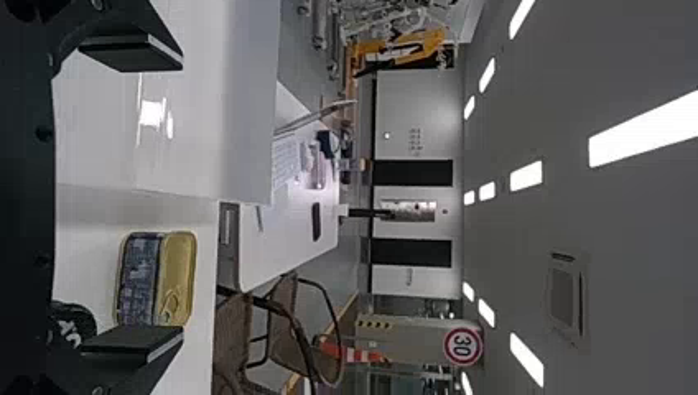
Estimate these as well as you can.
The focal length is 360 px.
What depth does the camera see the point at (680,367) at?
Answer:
About 209.8 cm from the camera.
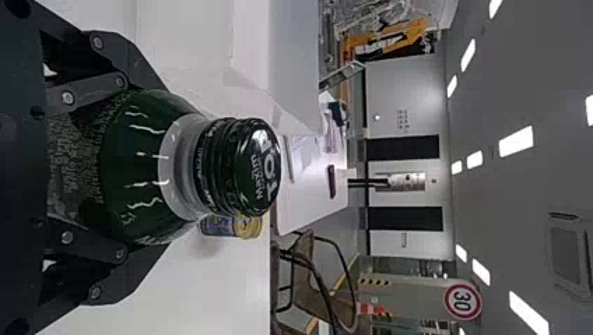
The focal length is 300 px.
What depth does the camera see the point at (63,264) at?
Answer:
About 10.6 cm from the camera.
